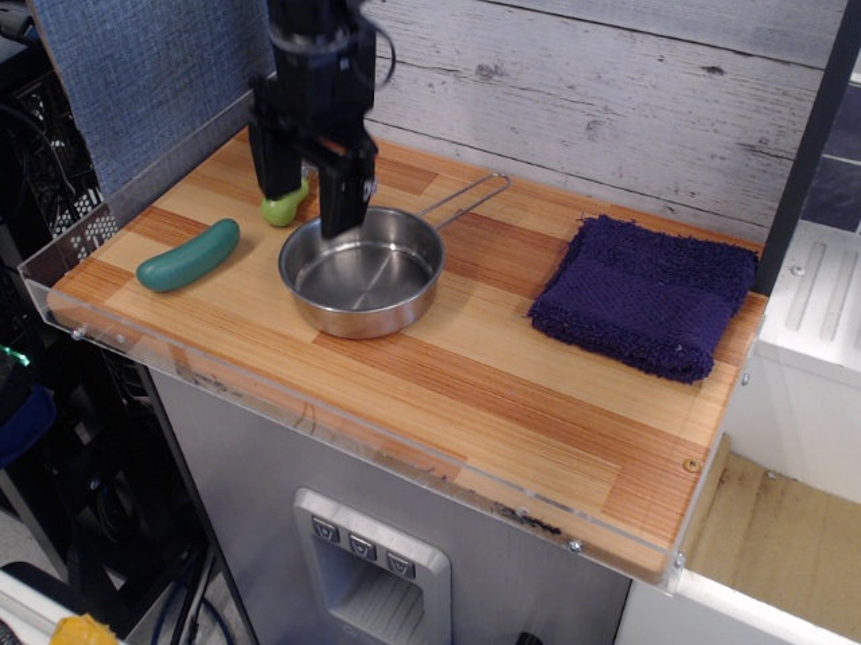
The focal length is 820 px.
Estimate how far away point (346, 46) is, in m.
0.418
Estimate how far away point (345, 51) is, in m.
0.419
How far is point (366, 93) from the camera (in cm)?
44.6
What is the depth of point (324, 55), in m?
0.411
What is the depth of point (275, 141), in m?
0.471
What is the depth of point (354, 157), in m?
0.429
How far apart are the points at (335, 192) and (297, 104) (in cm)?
5.0
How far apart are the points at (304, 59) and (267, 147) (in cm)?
7.5
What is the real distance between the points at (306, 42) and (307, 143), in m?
0.065
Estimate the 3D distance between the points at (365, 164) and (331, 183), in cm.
2.1
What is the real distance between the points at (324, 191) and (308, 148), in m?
0.030
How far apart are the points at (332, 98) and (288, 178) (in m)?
0.079
